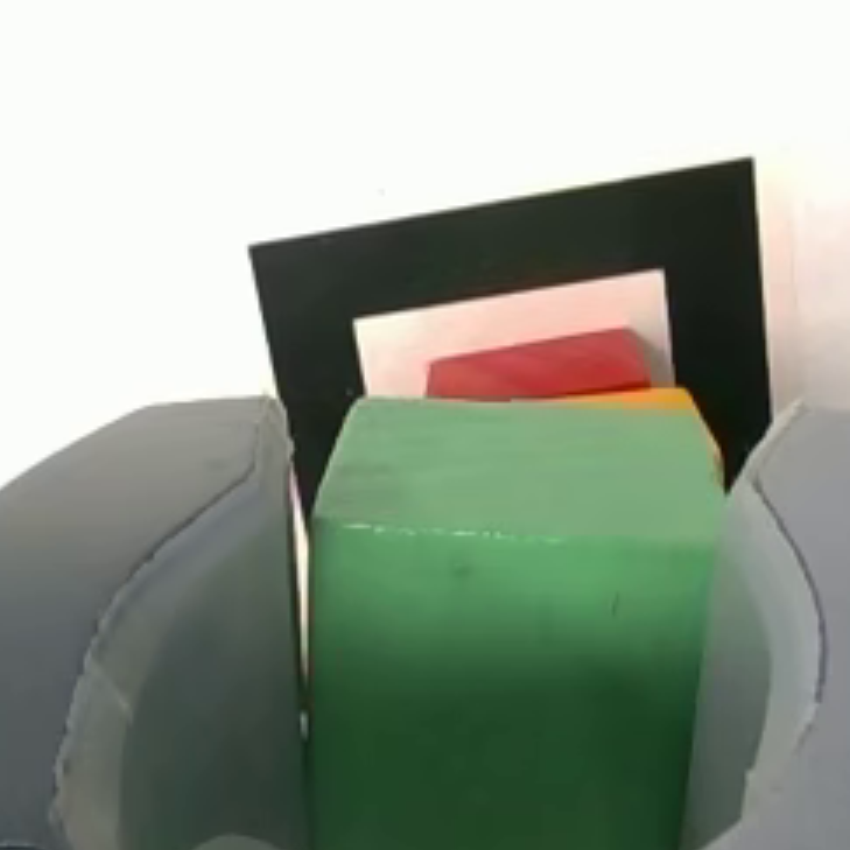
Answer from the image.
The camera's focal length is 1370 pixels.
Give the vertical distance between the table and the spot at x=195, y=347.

0.0 cm.

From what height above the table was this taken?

27.2 cm.

